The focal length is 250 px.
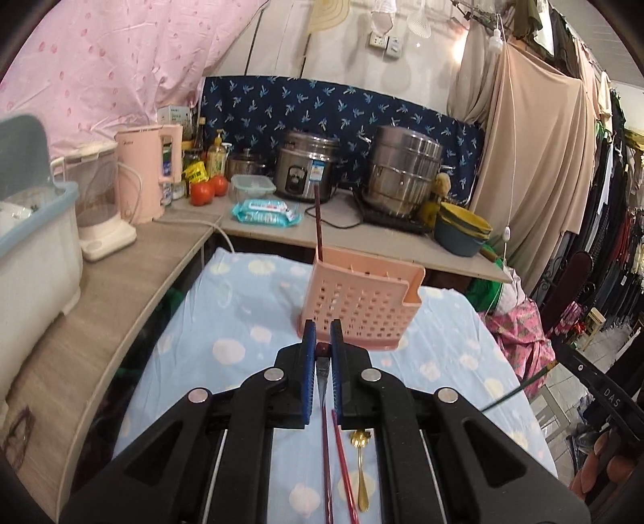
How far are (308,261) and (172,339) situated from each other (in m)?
0.443

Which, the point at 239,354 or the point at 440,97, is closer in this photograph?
the point at 239,354

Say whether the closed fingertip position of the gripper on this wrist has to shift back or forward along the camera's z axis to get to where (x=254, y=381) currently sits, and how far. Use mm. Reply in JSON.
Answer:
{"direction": "back", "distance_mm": 63}

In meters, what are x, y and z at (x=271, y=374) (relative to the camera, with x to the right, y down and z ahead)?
(-0.016, 0.036, 0.073)

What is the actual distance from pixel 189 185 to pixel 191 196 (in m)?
0.074

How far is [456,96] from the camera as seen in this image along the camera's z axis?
98.1 cm

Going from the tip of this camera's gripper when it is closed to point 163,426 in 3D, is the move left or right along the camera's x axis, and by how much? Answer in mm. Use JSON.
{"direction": "left", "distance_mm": 41}

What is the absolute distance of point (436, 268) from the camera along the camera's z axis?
28.46 inches

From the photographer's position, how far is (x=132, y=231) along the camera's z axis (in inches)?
16.43

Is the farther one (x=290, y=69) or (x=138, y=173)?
(x=290, y=69)

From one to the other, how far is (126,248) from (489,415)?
2.543 ft

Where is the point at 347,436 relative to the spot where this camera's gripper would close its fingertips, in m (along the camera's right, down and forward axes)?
(0.032, 0.189, 0.128)

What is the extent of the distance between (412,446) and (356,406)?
24 millimetres

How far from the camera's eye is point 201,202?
71.7cm

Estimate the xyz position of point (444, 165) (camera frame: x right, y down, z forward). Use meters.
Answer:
(0.612, -0.484, 1.072)

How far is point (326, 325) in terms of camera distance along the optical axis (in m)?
0.379

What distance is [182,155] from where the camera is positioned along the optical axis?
796mm

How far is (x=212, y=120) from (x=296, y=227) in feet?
2.609

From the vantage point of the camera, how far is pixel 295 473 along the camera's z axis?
0.204m

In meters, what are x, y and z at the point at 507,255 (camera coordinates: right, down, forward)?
(1.120, -0.037, 1.199)

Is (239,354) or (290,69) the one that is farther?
(290,69)

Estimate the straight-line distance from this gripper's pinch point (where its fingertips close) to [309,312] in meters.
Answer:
0.247

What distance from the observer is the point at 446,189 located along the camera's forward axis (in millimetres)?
940

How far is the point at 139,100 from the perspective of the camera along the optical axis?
50.4cm

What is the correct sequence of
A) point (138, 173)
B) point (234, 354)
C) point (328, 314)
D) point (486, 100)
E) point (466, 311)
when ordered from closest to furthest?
1. point (234, 354)
2. point (328, 314)
3. point (138, 173)
4. point (466, 311)
5. point (486, 100)

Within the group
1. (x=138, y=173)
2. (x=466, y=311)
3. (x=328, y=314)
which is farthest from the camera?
(x=466, y=311)

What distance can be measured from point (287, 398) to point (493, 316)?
3.727 feet
